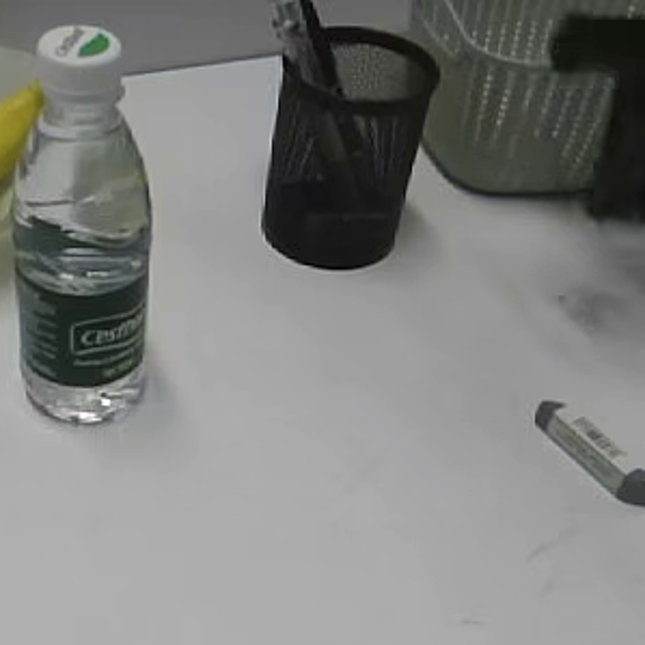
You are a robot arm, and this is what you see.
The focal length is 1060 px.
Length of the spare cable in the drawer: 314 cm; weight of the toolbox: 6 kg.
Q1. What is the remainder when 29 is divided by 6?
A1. 5

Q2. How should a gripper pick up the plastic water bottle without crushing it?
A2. Grip its sides gently, keeping it upright

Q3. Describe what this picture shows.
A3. A white tabletop holds a clear water bottle with a green label, a black mesh cup with pens, a translucent perforated basket and a small stick-like item with dark ends, with something yellow at the left edge.

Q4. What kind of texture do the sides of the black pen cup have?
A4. A mesh texture

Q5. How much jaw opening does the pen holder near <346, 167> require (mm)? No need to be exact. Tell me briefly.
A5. About 73mm, judging by the image.

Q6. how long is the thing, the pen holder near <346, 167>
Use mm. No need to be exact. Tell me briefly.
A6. Estimated 125mm.

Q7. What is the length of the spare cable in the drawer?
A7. 314 cm

